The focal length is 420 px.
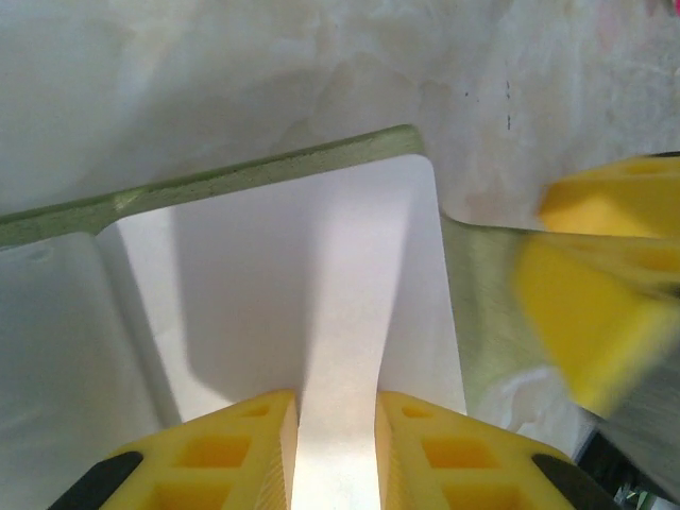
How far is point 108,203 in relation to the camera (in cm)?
9.0

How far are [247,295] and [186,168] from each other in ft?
0.114

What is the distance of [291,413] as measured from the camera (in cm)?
8.3

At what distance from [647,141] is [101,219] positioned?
36.3 cm

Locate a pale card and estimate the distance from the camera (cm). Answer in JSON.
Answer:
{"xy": [320, 276], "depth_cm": 9.9}

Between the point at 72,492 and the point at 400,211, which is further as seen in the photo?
the point at 400,211

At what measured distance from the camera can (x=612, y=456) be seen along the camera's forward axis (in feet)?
0.963

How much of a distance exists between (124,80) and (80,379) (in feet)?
0.217

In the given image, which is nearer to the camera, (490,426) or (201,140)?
(490,426)

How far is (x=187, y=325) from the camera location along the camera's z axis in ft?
0.301

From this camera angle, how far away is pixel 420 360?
11.2 centimetres

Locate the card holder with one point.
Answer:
(267, 175)

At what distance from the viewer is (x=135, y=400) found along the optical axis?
94 millimetres

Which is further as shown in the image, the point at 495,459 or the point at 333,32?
the point at 333,32

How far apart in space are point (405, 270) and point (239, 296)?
0.134ft

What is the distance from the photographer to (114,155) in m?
0.091

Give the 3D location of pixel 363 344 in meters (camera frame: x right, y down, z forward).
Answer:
(0.008, 0.022, 0.105)

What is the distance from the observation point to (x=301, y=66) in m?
0.118

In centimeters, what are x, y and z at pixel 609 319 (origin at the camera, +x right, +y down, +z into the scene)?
(5.4, 1.2, 8.0)
